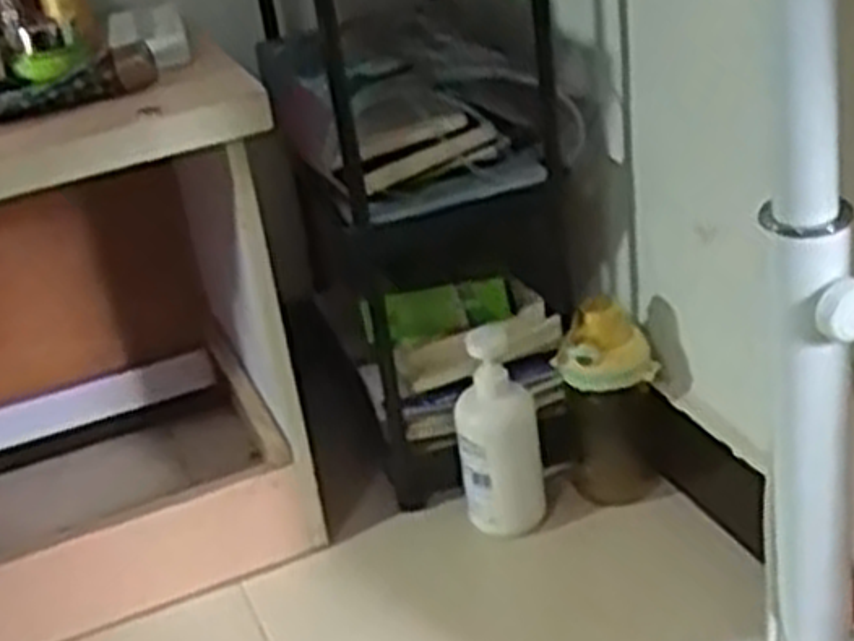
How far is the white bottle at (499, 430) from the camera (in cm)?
115.9
